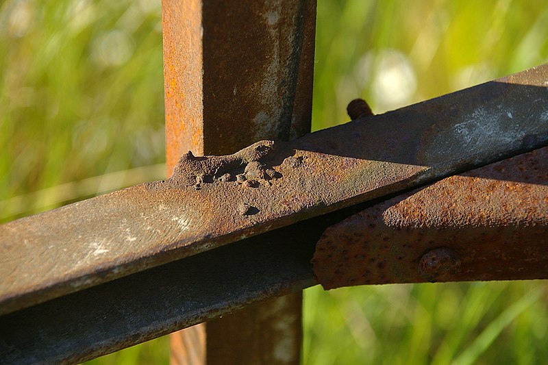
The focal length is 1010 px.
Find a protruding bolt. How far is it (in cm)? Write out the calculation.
Location: (439, 265)
Edge pixels: (418, 271), (459, 259)
Span in the image = sqrt((459 - 418)**2 + (271 - 259)**2) = 43 px
True span ~ 1.2 cm
Depth = focal length * true span / span in the image = 1010 * 1.2 / 43 = 28.2 cm
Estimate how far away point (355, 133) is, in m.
0.292
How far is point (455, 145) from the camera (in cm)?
29.1
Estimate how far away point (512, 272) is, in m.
0.290
